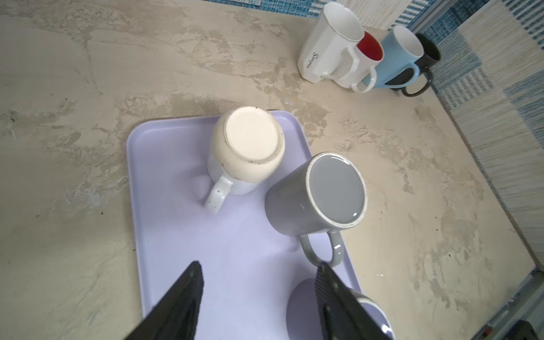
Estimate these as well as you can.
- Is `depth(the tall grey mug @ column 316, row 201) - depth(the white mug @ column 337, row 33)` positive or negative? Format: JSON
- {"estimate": "negative"}
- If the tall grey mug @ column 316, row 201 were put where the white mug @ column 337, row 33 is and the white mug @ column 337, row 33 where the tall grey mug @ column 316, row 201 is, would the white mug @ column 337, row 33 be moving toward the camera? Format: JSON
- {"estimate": "yes"}
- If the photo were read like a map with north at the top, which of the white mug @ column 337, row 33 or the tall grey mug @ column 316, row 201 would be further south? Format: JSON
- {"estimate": "the tall grey mug"}
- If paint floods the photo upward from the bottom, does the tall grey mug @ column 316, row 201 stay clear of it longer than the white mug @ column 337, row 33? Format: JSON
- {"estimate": "no"}
